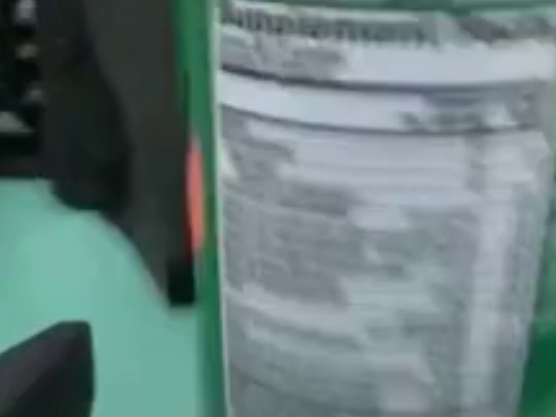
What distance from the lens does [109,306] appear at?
0.476 meters

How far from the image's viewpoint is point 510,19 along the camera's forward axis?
8.5 cm

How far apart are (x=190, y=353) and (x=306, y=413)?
1.114ft

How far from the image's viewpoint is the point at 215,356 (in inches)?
4.62

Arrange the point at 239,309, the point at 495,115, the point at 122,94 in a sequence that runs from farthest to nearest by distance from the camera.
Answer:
the point at 122,94 → the point at 239,309 → the point at 495,115

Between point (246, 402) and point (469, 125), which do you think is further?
point (246, 402)

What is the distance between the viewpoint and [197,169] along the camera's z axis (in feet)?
0.361

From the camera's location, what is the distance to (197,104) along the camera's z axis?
4.13 inches

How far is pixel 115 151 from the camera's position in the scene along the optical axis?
0.177m

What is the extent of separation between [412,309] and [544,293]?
0.054 ft

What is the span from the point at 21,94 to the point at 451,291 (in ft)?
0.442

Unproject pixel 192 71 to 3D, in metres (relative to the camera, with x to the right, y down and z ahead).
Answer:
(-0.011, -0.017, 0.105)

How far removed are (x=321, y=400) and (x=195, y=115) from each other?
0.040 meters

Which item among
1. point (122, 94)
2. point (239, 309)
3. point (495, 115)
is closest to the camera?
point (495, 115)

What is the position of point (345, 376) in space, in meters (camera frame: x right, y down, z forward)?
(0.008, 0.021, 0.104)

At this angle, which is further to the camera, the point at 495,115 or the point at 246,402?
the point at 246,402

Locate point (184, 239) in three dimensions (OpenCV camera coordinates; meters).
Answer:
(-0.015, 0.005, 0.135)

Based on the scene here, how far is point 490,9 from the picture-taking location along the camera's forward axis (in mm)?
84

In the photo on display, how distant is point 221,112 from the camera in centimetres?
10.0

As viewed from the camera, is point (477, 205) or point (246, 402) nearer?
point (477, 205)

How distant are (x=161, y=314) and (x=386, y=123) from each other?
395mm

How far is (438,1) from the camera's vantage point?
0.084 metres
